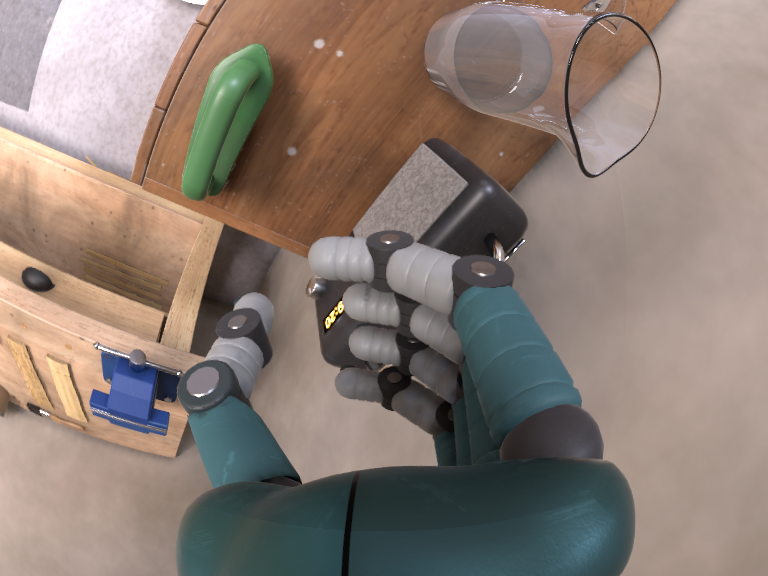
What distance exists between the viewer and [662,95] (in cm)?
23.1

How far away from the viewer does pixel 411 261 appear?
0.299 ft

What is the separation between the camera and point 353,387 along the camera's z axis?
139 millimetres

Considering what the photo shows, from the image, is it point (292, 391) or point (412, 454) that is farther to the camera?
point (292, 391)

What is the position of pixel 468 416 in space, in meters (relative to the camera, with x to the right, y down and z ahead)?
(0.023, 0.035, 0.077)

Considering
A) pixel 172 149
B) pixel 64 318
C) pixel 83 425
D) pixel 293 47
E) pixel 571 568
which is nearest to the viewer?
pixel 571 568

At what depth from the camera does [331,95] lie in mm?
276

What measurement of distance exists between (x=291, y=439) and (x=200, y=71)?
0.75 meters

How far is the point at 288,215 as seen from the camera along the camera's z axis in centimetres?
36.1

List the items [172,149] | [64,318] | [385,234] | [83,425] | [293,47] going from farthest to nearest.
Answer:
[83,425] → [64,318] → [172,149] → [293,47] → [385,234]

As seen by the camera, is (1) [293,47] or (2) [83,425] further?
(2) [83,425]

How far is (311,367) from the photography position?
2.341 feet

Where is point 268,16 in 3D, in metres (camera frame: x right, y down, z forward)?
(-0.110, -0.259, 0.200)

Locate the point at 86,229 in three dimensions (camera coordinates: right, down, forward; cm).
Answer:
(-105.8, -20.8, 72.5)

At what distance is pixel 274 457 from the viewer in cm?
7.2

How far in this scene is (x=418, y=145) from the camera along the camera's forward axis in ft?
1.11

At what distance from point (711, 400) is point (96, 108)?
161.7cm

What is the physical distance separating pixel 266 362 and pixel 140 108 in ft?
3.99

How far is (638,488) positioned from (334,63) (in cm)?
50.0

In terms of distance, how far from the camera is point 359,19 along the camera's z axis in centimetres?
22.4

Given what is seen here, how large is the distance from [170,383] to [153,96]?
0.97 meters

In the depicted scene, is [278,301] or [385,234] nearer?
[385,234]

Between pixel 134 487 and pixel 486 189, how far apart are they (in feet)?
3.90
